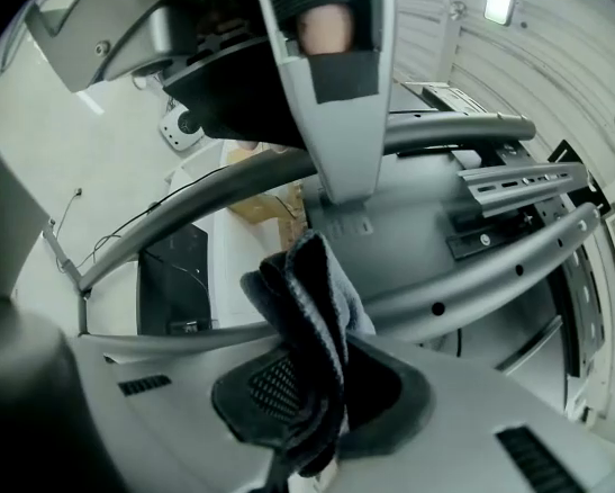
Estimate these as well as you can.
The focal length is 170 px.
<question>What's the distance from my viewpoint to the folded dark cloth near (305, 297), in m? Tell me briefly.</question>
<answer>The camera is separated from the folded dark cloth near (305, 297) by 0.079m.</answer>
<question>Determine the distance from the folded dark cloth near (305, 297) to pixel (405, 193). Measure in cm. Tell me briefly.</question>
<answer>The Euclidean distance from the folded dark cloth near (305, 297) to pixel (405, 193) measures 23.8cm.</answer>
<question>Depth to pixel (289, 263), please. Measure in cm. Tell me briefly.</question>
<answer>The camera sees pixel (289, 263) at a depth of 8.0cm.</answer>
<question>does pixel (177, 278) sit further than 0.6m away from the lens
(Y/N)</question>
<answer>N</answer>
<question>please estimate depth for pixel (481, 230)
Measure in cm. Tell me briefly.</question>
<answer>Relative to the camera, pixel (481, 230) sits at a depth of 17.9cm.</answer>
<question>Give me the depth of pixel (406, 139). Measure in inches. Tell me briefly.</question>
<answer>The depth of pixel (406, 139) is 6.9in.</answer>
